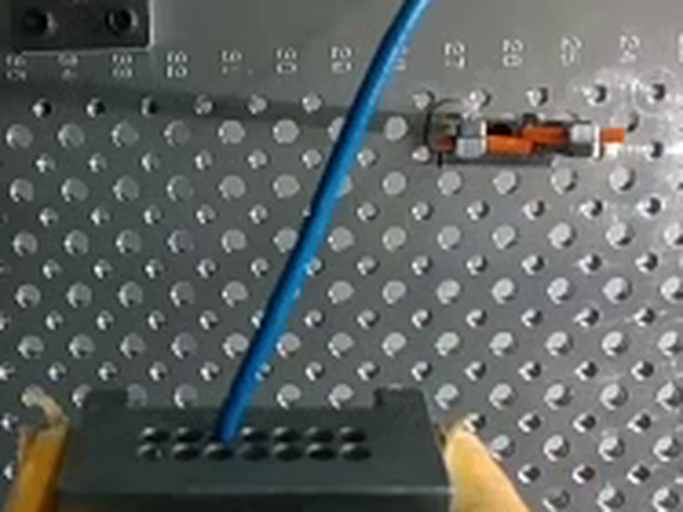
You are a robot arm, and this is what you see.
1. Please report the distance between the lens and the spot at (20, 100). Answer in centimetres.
40.2 cm
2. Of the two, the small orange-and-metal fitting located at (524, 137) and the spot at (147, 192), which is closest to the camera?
the small orange-and-metal fitting located at (524, 137)
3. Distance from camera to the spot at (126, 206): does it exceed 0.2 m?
yes
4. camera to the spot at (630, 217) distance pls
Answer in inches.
16.2 in
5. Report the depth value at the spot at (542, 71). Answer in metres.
0.404 m
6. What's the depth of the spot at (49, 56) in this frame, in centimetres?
40.0 cm
